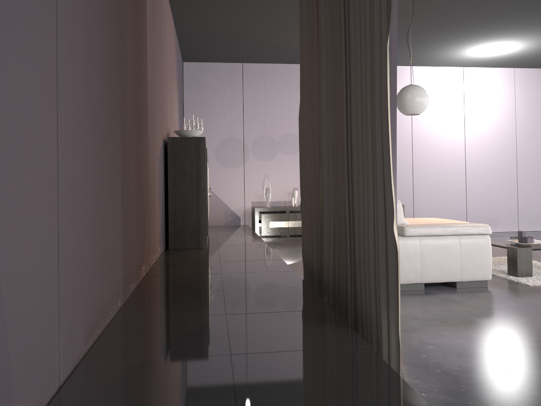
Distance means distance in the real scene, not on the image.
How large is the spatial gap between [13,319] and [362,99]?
5.39ft

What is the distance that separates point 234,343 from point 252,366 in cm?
23

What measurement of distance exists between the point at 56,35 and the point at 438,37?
6.40 m

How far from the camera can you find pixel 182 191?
4506 millimetres

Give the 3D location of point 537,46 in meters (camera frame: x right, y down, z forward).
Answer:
(4.15, -2.07, 7.28)

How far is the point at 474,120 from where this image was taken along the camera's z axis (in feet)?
27.8

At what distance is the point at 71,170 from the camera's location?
1.51m

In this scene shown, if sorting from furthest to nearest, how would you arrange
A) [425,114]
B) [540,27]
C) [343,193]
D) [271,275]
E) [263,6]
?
1. [425,114]
2. [540,27]
3. [263,6]
4. [271,275]
5. [343,193]

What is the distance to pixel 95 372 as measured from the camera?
147 centimetres

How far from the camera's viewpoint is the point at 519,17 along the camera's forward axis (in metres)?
5.99

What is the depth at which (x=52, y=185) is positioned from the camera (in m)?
1.33

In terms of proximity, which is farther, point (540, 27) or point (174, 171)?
point (540, 27)

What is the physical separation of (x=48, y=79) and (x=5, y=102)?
304mm

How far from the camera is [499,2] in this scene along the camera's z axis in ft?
18.0

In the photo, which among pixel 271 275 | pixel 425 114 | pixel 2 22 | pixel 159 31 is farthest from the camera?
pixel 425 114

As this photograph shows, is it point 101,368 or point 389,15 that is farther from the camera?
point 389,15

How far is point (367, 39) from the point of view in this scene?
2.10 m

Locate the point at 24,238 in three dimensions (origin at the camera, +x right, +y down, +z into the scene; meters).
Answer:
(-0.59, 0.14, 1.13)

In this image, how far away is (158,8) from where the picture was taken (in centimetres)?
421

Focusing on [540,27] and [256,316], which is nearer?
[256,316]

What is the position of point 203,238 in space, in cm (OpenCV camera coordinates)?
(-65, 57, 452)

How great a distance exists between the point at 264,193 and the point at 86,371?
20.4 feet

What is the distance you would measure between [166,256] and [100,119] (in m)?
2.29
